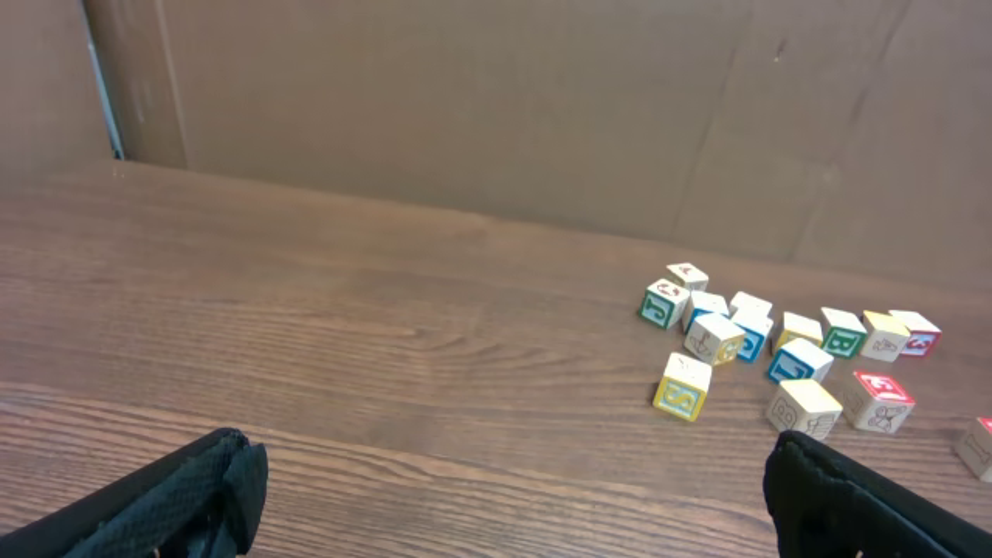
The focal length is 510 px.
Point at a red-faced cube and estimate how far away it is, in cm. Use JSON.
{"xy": [873, 396], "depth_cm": 35.1}
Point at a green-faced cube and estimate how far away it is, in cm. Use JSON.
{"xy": [662, 304], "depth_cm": 43.7}
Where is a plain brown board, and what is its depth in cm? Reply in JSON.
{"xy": [53, 130], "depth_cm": 58.8}
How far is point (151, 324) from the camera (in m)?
0.37
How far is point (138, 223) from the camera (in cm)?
50.0
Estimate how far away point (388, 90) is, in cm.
57.8
